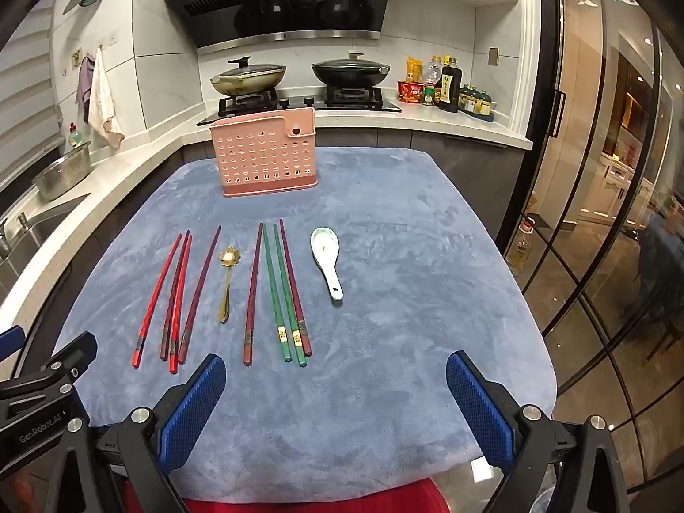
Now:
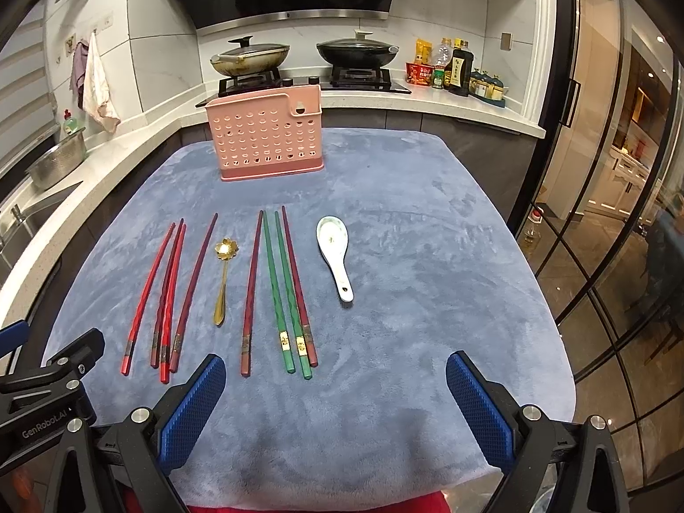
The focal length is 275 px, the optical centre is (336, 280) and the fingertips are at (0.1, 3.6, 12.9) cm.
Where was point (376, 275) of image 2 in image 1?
[363, 279]
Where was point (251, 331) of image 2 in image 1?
[252, 326]
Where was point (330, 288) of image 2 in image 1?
[322, 290]
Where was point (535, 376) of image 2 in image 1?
[511, 365]
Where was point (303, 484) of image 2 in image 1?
[298, 458]
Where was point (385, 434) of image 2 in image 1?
[370, 413]
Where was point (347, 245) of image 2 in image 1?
[338, 253]
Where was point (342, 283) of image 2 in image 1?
[333, 284]
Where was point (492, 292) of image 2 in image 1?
[470, 291]
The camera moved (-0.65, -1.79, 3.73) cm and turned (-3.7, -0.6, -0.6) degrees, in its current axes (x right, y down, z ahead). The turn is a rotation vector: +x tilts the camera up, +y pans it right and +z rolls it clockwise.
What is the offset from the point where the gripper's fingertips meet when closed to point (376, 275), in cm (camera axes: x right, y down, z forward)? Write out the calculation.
In image 1: (363, 279)
Lens distortion: too large to triangulate
Depth by eye ~ 29.3 cm
Right of the camera = (x - centre x) * depth / focal length = (376 - 336) * 29.3 / 275 = 4.3 cm
Down from the camera = (y - centre y) * depth / focal length = (275 - 280) * 29.3 / 275 = -0.5 cm
Offset = (right, down, depth) - fingertips = (4.3, -0.5, 29.3) - (0.1, 3.6, 12.9) = (4.2, -4.1, 16.4) cm
Between the fingers? no
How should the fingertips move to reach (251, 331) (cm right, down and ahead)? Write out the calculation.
In image 1: (252, 326)
Lens distortion: small
Without the rotation = (252, 326) rotated by (3.7, 0.6, 0.6) degrees = (255, 307)
Parallax in y = 307 - 331 = -24 px
Pixels from centre = 307 - 280 = 27 px
Depth = (focal length * move down - pixels from centre * move ahead) / parallax = (275 * (-1.79) - 27 * 3.73) / (-24) = (-492.25 - 100.71) / (-24) = -592.96 / (-24) = 24.7 cm
Right of the camera ~ -8.1 cm
Down from the camera ~ 4.7 cm
Offset = (right, down, depth) - fingertips = (-8.1, 4.7, 24.7) - (0.1, 3.6, 12.9) = (-8.2, 1.1, 11.8) cm
Between the fingers? no
